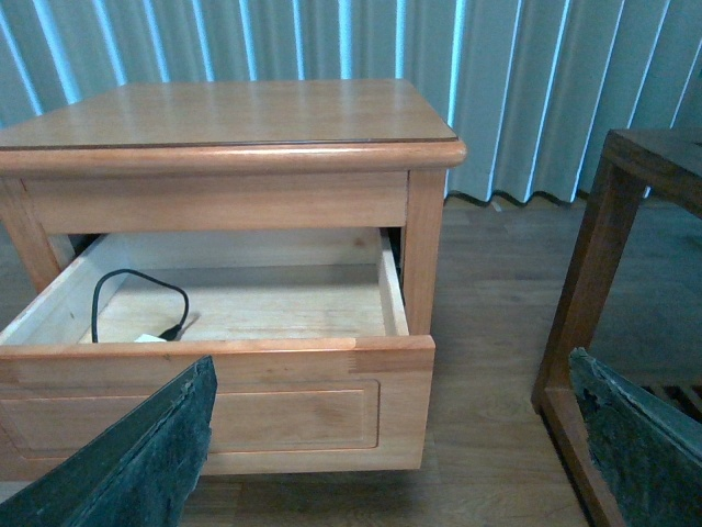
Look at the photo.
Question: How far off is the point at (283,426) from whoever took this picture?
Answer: 340 millimeters

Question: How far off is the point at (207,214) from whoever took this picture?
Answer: 464 millimeters

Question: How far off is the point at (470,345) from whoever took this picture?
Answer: 891 millimeters

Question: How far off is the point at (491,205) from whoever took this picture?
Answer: 1459 millimeters

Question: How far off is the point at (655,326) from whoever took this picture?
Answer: 930 millimeters

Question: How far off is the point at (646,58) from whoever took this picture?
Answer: 1208 millimeters

